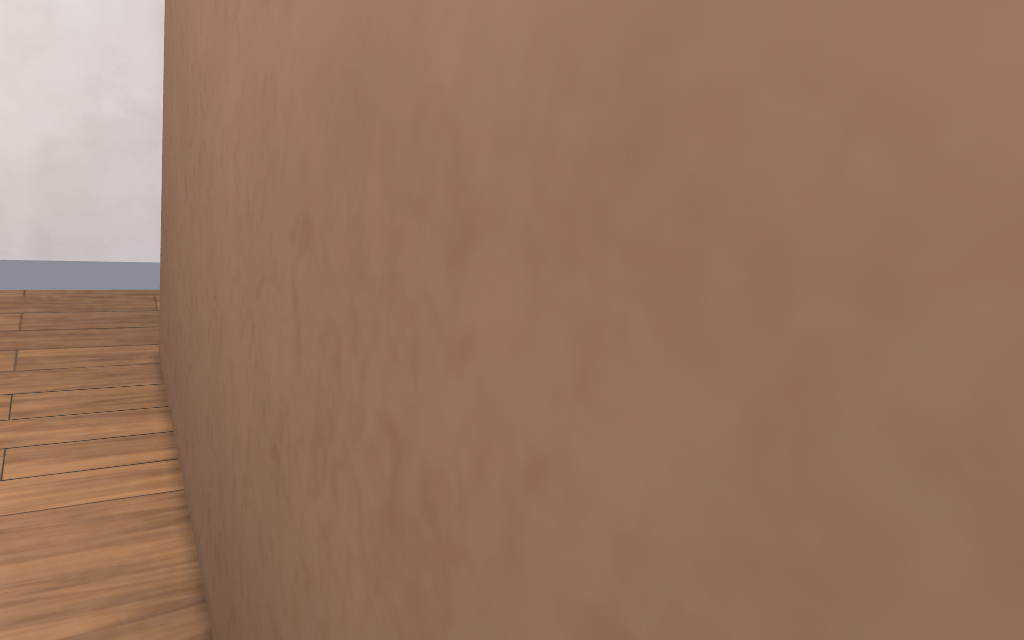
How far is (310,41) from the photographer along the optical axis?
754mm

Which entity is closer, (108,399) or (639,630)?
(639,630)

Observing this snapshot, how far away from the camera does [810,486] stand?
24.4cm

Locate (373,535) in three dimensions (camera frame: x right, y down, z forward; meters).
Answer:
(-0.128, 0.200, 0.626)

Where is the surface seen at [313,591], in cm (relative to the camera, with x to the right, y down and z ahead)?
(-23.6, 32.3, 80.3)

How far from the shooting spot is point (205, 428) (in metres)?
1.516

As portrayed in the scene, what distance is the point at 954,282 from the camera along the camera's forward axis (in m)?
0.202

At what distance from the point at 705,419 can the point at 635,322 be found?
0.058 metres

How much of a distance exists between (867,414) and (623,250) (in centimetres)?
13.6

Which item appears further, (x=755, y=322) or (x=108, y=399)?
(x=108, y=399)

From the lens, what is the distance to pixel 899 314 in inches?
8.50

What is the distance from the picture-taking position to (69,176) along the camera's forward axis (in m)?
2.805

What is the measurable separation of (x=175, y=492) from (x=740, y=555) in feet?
6.346

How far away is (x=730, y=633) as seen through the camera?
0.909ft

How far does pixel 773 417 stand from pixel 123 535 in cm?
186.8

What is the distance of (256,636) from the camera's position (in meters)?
1.096

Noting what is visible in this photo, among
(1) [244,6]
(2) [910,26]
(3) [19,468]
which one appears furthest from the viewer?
(3) [19,468]

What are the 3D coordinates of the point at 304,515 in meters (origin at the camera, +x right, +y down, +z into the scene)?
(-0.255, 0.240, 0.828)

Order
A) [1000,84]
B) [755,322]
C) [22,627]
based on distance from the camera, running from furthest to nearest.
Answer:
1. [22,627]
2. [755,322]
3. [1000,84]

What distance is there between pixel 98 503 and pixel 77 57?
184.0cm

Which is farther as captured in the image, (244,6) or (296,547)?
(244,6)

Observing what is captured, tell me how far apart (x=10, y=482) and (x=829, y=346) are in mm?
2133

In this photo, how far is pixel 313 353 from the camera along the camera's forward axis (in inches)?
30.58
